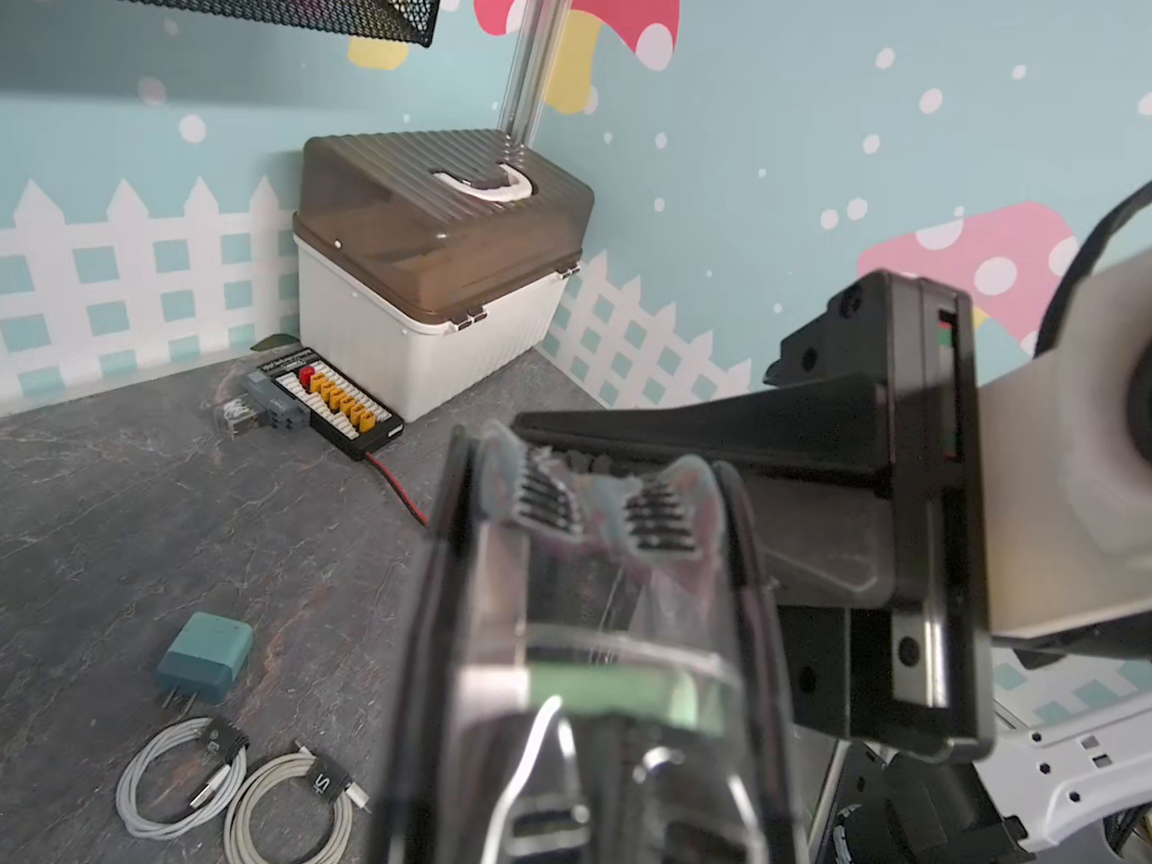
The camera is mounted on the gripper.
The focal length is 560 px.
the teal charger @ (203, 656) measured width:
48 mm.
